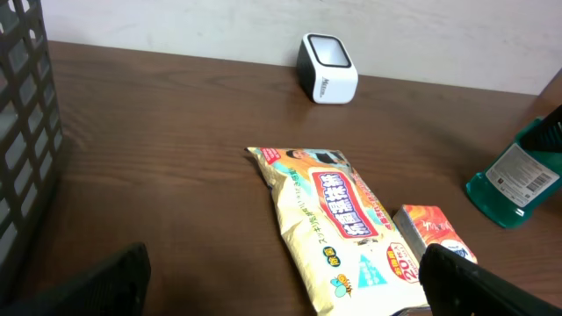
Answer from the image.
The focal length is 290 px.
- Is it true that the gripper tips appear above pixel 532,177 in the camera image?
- No.
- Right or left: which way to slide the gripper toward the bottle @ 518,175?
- Right!
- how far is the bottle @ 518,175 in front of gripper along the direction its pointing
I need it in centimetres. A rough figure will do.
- 22 cm in the pointing direction.
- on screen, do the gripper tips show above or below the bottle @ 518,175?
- In the photo, the gripper tips are below the bottle @ 518,175.
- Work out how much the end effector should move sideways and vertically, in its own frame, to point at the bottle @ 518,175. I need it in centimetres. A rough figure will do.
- Move 28 cm to the right and 9 cm down.
